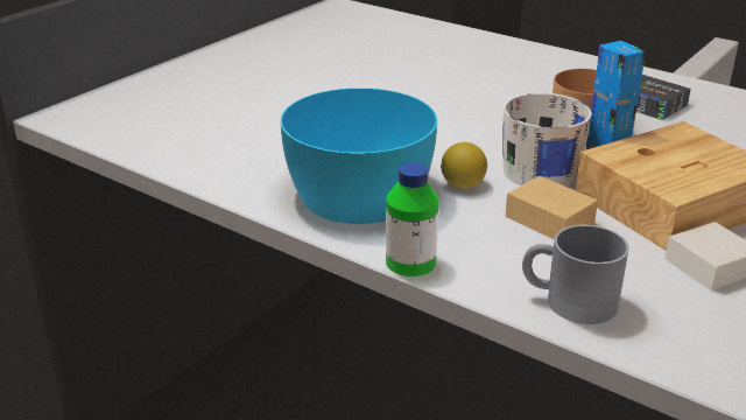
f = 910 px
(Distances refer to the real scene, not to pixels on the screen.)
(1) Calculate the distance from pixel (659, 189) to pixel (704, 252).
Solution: 0.092 m
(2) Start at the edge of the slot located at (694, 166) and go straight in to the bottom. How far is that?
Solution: 0.003 m
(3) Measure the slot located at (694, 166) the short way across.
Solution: 0.017 m
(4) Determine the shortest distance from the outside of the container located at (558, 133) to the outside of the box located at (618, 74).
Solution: 0.006 m
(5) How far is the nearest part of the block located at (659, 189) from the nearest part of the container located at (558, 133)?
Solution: 0.013 m
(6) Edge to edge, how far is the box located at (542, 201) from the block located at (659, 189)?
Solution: 0.028 m
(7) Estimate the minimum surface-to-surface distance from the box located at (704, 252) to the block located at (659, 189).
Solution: 0.009 m
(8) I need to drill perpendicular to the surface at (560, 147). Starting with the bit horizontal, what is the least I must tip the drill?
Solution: 3°
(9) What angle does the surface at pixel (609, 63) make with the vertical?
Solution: 0°
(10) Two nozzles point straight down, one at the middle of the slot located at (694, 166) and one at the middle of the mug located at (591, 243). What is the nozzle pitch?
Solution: 0.243 m
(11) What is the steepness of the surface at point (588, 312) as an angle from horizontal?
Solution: 89°
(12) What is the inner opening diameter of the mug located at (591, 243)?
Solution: 0.065 m
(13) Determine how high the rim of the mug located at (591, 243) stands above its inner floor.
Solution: 0.062 m
